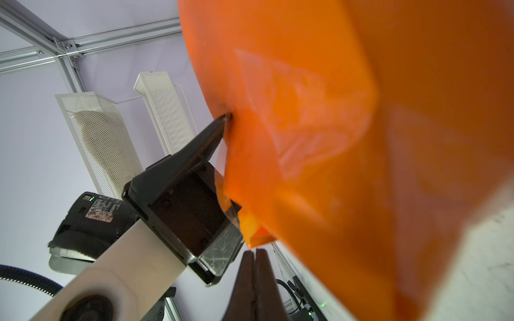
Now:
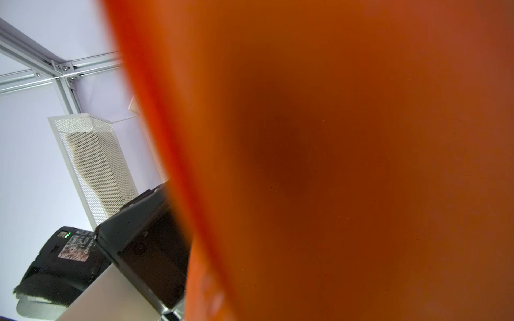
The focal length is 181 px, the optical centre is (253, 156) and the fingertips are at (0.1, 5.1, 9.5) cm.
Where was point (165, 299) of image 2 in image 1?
[191, 247]
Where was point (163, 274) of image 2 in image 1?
[188, 228]
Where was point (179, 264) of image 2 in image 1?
[202, 221]
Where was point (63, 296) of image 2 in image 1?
[92, 251]
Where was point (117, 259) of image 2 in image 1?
[147, 212]
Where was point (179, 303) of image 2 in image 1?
[205, 251]
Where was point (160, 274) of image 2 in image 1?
[186, 227]
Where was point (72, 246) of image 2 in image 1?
[97, 208]
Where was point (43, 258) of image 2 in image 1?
[72, 217]
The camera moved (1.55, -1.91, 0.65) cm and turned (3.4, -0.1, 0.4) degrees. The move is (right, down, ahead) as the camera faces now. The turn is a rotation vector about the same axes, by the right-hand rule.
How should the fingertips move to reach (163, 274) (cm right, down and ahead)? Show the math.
Same point in image 1: (188, 228)
Lens distortion: small
With the camera's turn undone = (188, 228) rotated by (-3.4, 0.1, -0.4) degrees = (187, 241)
Parallax in y = 241 - 274 = -33 px
Pixels from centre = 241 - 156 = 85 px
Depth = (focal length * move down - pixels from centre * move ahead) / parallax = (181 * (-1.91) - 85 * 0.65) / (-33) = (-345.71 - 55.25) / (-33) = -400.96 / (-33) = 12.2 cm
Right of the camera ~ -6.1 cm
Down from the camera ~ 7.5 cm
From the fingertips = (right, down, depth) - fingertips = (-6.1, 7.5, 12.2) - (0.1, 5.1, 9.5) = (-6.2, 2.4, 2.7) cm
Is that point where the fingertips would close? no
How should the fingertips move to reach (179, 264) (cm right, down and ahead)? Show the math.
Same point in image 1: (202, 221)
Lens distortion: small
With the camera's turn undone = (202, 221) rotated by (-3.4, 0.1, -0.4) degrees = (202, 234)
Parallax in y = 234 - 264 = -30 px
Pixels from centre = 234 - 156 = 78 px
Depth = (focal length * move down - pixels from centre * move ahead) / parallax = (181 * (-1.91) - 78 * 0.65) / (-30) = (-345.71 - 50.7) / (-30) = -396.41 / (-30) = 13.2 cm
Right of the camera ~ -5.4 cm
Down from the camera ~ 7.4 cm
From the fingertips = (right, down, depth) - fingertips = (-5.4, 7.4, 13.2) - (0.1, 5.1, 9.5) = (-5.5, 2.3, 3.7) cm
Is that point where the fingertips would close? no
